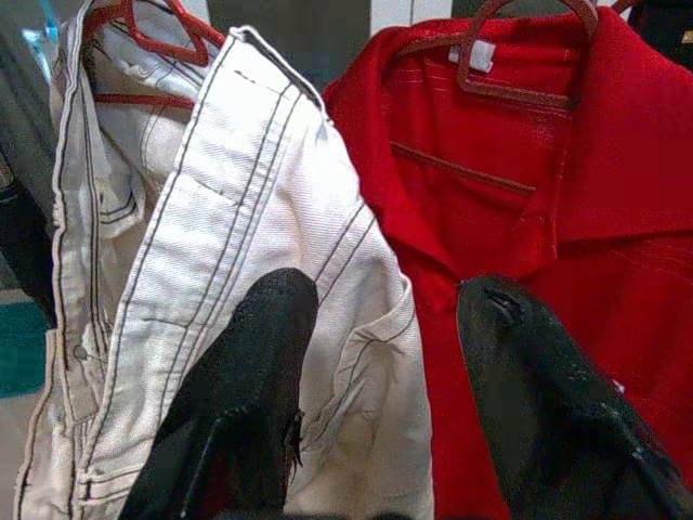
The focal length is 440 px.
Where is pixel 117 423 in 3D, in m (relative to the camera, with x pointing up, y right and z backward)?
(-0.062, -0.089, -0.166)

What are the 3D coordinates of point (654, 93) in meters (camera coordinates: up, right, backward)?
(0.083, 0.151, -0.214)

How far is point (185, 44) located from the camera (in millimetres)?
276

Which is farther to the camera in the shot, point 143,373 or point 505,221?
point 505,221

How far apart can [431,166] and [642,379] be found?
0.642ft

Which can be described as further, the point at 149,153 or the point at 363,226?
the point at 149,153

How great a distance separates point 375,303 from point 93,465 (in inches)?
4.94

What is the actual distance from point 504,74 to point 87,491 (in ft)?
1.00

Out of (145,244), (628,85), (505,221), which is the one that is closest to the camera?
(145,244)

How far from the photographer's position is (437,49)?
0.28 metres

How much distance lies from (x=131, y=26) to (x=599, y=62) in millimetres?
250

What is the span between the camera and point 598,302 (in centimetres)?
27.2

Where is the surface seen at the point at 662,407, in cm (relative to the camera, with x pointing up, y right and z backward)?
(-9.3, 19.6, -27.3)

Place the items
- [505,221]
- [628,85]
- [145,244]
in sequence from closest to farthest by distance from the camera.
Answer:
[145,244] < [628,85] < [505,221]

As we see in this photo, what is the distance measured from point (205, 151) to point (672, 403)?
0.996 feet

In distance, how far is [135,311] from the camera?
155 mm

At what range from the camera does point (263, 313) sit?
7.8 centimetres

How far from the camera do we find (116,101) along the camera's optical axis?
0.970ft

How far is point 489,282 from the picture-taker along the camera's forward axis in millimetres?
90

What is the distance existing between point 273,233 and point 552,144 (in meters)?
0.18

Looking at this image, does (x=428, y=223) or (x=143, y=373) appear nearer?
(x=143, y=373)

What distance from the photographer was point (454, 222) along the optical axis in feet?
1.07

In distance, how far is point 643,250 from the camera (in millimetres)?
245
